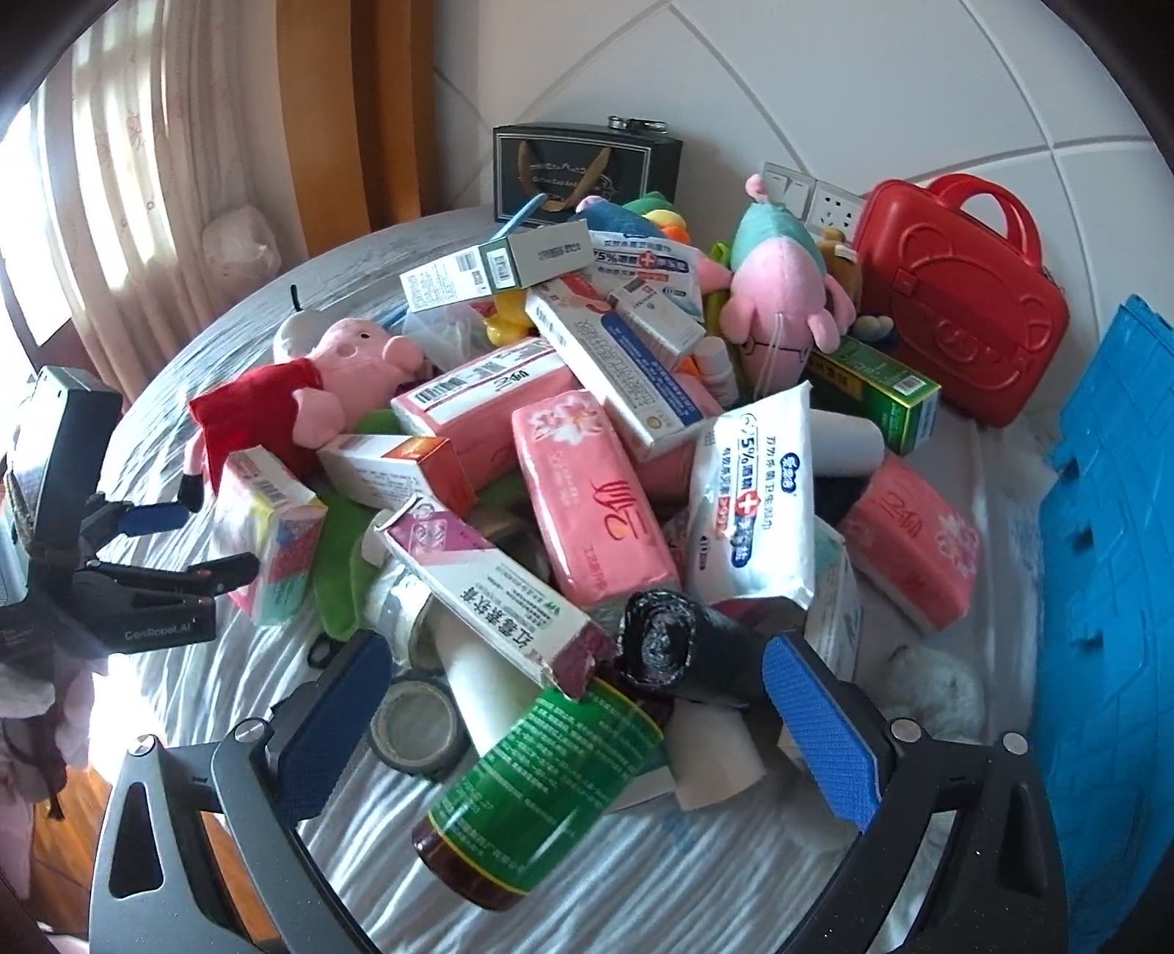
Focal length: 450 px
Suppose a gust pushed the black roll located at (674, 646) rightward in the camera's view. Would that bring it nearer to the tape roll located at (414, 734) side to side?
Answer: no
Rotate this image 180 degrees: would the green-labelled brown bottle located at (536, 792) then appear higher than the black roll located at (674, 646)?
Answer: yes
